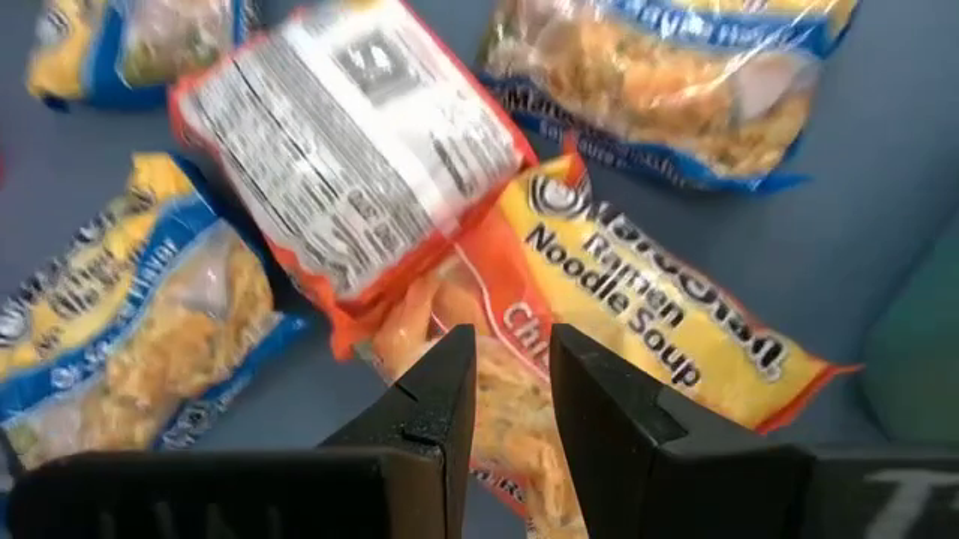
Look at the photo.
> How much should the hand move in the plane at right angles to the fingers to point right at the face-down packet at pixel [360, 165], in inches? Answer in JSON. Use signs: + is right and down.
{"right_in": -2.1, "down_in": -1.0}
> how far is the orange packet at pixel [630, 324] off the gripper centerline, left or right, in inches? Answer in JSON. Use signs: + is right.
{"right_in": 1.5}
